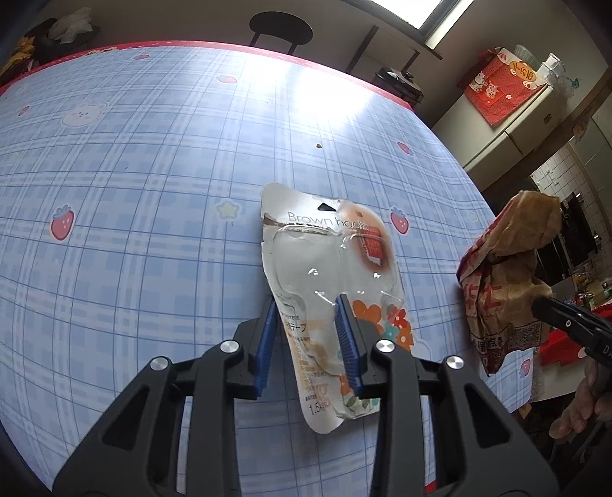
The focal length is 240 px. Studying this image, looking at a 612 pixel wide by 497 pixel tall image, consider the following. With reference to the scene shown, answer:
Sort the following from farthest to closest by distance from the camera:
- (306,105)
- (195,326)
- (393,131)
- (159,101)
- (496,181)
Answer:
(496,181) → (393,131) → (306,105) → (159,101) → (195,326)

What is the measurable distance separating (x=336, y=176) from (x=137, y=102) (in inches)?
8.63

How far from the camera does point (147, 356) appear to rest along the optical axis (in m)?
0.090

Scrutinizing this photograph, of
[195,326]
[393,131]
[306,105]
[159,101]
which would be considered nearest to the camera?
[195,326]

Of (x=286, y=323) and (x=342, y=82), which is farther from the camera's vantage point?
(x=342, y=82)

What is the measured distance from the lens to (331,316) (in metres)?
0.126

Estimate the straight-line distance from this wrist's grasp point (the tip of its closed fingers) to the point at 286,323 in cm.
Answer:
1.9

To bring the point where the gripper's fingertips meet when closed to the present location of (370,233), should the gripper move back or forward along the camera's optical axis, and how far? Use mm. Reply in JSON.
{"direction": "forward", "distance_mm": 35}

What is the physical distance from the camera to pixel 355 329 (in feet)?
0.308

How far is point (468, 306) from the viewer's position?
0.178 metres

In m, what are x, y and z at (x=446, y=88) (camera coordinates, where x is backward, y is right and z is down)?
(-1.195, 1.009, -1.132)

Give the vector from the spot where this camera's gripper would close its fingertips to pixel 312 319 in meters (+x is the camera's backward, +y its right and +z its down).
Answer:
(0.009, 0.003, 0.005)

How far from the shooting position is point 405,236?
8.02 inches

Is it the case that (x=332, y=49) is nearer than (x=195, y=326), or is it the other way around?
(x=195, y=326)

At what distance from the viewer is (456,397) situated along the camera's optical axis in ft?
0.161

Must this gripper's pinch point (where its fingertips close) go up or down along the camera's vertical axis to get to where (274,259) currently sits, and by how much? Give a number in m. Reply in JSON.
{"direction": "up", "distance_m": 0.027}

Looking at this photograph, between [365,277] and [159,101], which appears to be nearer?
[365,277]

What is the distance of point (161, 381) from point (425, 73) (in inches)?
70.05

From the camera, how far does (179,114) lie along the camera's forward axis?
0.169m

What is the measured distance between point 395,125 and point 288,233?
307 mm

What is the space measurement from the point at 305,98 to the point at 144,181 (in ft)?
0.722

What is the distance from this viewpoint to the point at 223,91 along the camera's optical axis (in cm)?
20.7

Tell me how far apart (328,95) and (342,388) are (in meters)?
0.339

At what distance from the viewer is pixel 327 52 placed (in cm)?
94.4

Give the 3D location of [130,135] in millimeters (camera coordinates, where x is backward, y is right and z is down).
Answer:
(-140, -148, -93)

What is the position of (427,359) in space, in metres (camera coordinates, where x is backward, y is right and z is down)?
(-0.153, 0.096, 0.090)
